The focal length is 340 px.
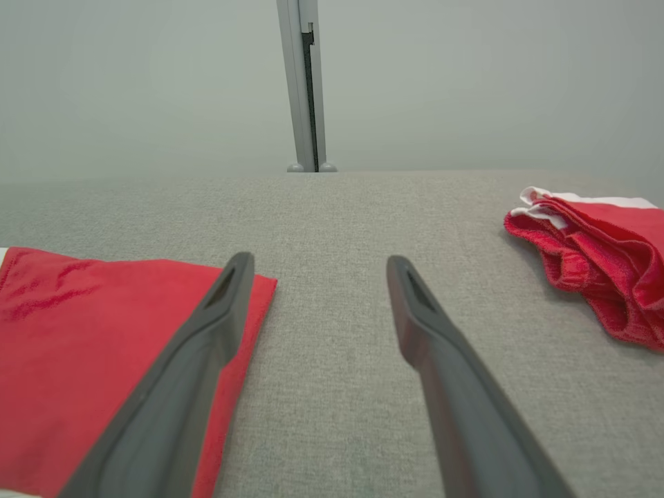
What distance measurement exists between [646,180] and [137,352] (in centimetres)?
88.6

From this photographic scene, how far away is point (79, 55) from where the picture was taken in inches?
24.97

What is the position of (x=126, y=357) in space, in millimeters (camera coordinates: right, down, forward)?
(-117, 62, 189)

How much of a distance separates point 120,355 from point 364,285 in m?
0.162

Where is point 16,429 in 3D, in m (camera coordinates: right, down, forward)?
(-0.160, 0.092, 0.162)

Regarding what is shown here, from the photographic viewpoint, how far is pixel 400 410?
186 mm

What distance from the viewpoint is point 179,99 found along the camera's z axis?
667mm

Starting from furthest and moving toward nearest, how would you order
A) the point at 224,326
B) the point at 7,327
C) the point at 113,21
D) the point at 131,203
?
the point at 113,21 → the point at 131,203 → the point at 7,327 → the point at 224,326

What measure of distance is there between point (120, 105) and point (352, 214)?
0.639 meters

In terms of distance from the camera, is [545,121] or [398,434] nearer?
[398,434]

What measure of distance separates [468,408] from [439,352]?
13 millimetres

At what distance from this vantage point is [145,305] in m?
0.217

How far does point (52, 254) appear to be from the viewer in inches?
9.75

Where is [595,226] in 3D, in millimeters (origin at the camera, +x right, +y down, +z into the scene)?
(174, -15, 225)

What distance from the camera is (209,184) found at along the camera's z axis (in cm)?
42.1

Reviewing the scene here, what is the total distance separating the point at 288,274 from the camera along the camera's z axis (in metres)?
0.267

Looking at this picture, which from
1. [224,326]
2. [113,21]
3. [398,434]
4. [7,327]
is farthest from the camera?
[113,21]

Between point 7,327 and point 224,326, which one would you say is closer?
point 224,326

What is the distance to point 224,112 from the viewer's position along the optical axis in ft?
2.210

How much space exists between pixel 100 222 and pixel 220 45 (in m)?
0.424

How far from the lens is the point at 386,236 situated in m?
0.303

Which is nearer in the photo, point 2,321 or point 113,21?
point 2,321

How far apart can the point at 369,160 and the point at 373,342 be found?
550 millimetres
